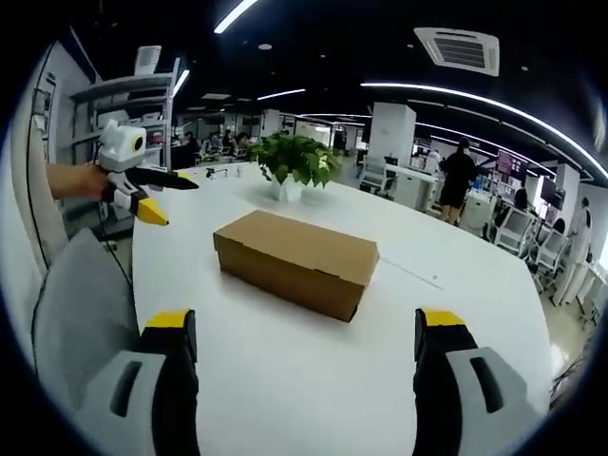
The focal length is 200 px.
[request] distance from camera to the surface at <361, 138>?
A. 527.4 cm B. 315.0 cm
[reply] A
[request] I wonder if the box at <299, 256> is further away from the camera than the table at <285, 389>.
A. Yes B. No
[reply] A
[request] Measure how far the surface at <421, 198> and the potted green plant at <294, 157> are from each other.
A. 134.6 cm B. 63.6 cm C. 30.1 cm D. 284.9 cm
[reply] D
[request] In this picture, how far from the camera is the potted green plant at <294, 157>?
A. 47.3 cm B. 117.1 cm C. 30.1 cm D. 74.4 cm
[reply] D
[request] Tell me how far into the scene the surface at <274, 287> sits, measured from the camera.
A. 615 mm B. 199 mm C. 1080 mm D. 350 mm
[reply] D
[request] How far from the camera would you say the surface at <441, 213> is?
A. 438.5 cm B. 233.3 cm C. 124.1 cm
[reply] B
